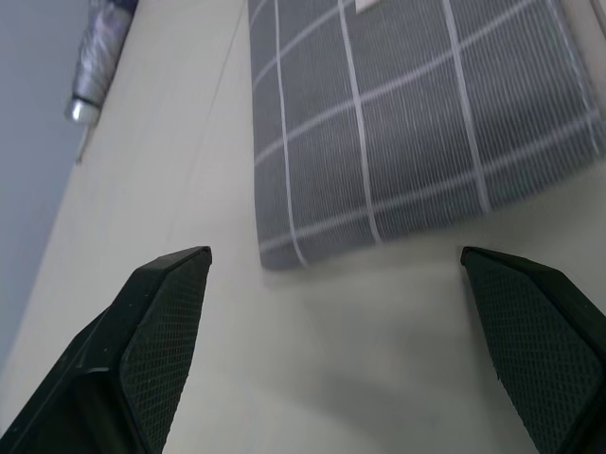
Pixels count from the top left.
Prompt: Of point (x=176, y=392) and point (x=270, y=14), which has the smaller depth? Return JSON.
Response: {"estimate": "point (x=176, y=392)"}

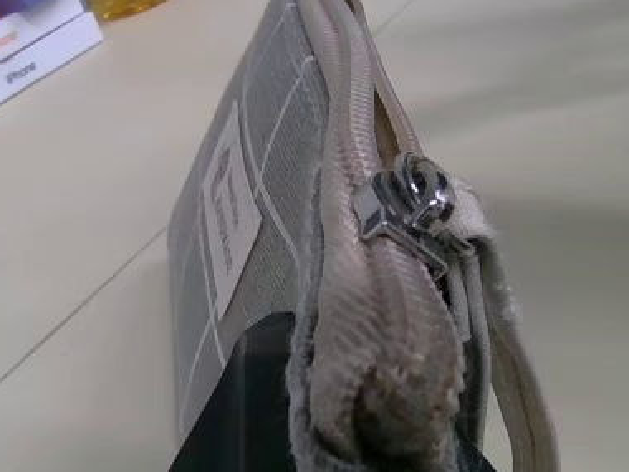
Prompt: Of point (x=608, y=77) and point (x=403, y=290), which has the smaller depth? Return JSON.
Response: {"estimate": "point (x=403, y=290)"}

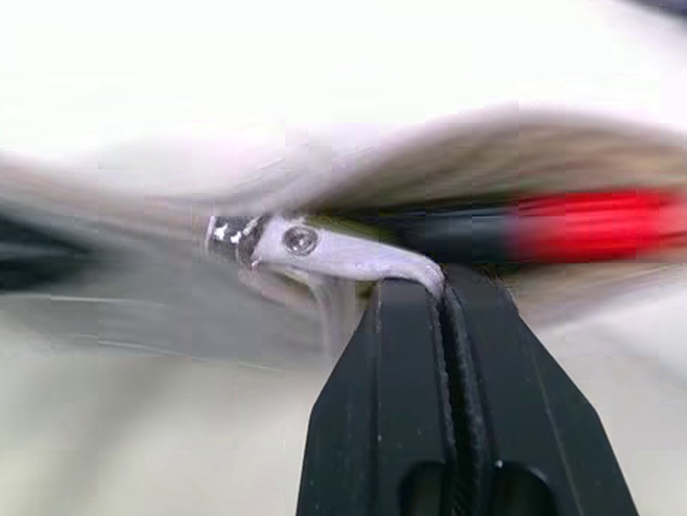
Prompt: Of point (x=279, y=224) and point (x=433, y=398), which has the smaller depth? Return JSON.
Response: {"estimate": "point (x=433, y=398)"}

